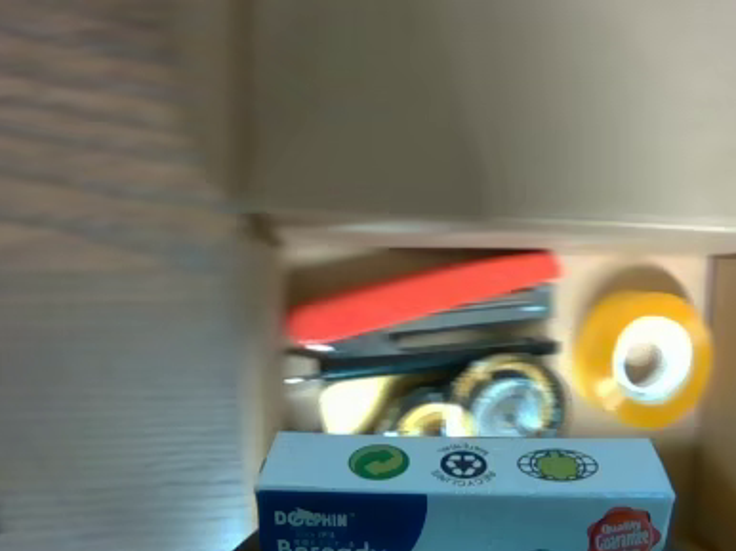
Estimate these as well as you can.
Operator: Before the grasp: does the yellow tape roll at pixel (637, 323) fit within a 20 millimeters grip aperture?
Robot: no
